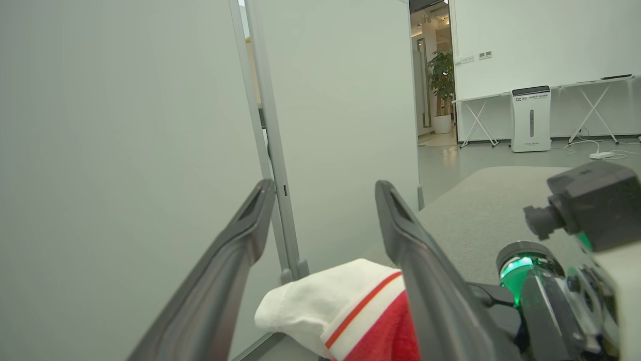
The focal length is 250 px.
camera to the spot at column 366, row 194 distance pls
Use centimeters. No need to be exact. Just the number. 110
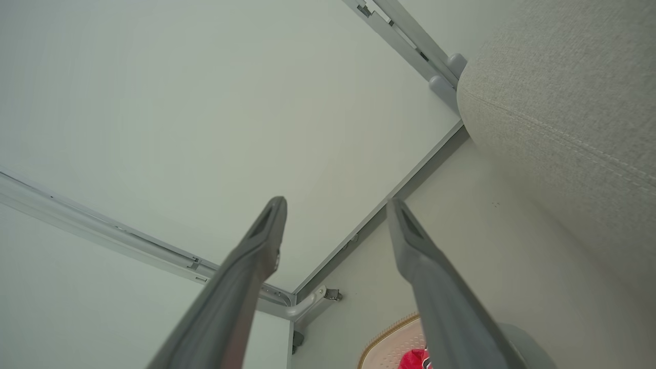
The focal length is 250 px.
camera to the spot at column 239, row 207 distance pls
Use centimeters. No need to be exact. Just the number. 84
